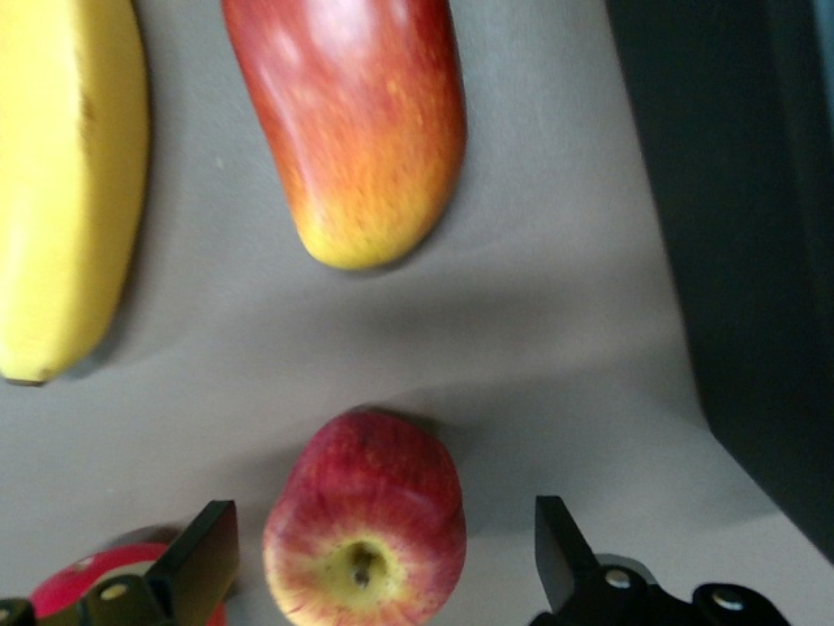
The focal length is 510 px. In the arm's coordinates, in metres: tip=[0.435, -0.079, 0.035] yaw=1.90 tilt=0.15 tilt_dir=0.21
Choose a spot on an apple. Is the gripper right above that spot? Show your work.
Apple: pixel (365, 522)
Spot straight below the gripper: (389, 509)
Gap right in the picture ≈ -0.006 m
Gap up in the picture ≈ 0.003 m
Picture right, in the arm's axes = (cos(yaw), sin(yaw)) = (cos(1.90), sin(1.90)) = (-0.323, 0.946)
Picture up, in the arm's axes = (-sin(yaw), cos(yaw)) = (-0.946, -0.323)
Move = gap right · picture right + gap up · picture up = -0.006 · (-0.323, 0.946) + 0.003 · (-0.946, -0.323) = (-0.001, -0.007) m
Goal = tip + move = (0.435, -0.079) + (-0.001, -0.007) = (0.434, -0.086) m
Distance to move = √((-0.001)² + (-0.007)²) = 0.007 m
Lined up (within 0.02 m)? 0.007 < 0.02, so yes
